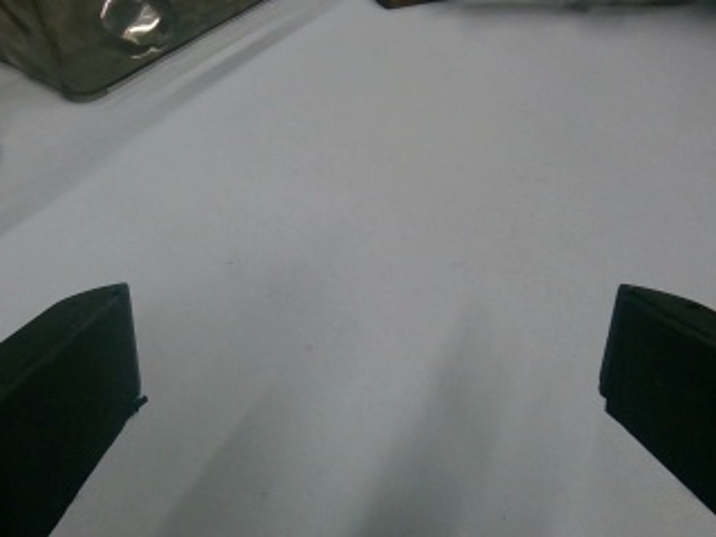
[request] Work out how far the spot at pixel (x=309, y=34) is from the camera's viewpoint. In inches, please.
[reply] 10 inches
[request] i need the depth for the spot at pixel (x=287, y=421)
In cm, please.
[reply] 13 centimetres
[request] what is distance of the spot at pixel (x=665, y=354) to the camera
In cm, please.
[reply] 8 centimetres
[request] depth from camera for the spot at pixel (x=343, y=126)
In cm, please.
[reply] 21 centimetres
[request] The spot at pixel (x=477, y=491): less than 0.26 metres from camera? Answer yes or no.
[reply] yes
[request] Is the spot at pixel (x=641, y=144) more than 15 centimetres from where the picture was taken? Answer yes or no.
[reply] yes
